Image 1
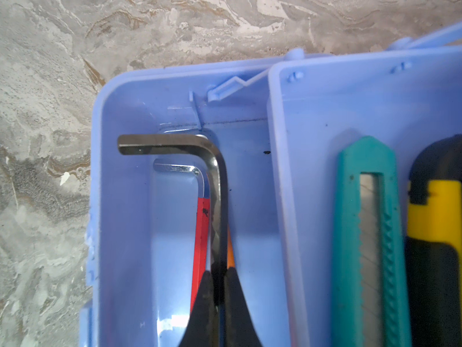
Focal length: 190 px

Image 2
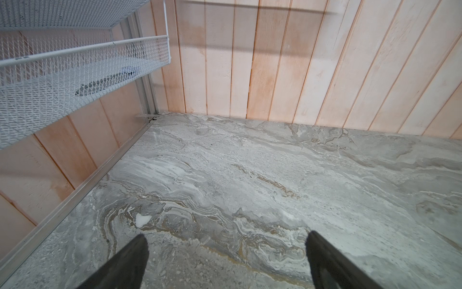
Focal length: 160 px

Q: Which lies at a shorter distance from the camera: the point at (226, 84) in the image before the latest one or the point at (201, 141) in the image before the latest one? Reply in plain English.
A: Should be the point at (201, 141) in the image before the latest one.
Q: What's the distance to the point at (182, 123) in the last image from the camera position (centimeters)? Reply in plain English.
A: I'd say 42.5cm.
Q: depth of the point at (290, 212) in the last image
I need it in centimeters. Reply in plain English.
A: Around 23.8cm.
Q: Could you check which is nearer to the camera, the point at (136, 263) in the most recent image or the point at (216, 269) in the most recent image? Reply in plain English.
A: Looks like the point at (136, 263) in the most recent image.
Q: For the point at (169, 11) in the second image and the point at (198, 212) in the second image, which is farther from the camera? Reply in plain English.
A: Looks like the point at (169, 11) in the second image.
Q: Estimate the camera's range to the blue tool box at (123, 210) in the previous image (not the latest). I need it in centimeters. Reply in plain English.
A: Close to 12.0cm.
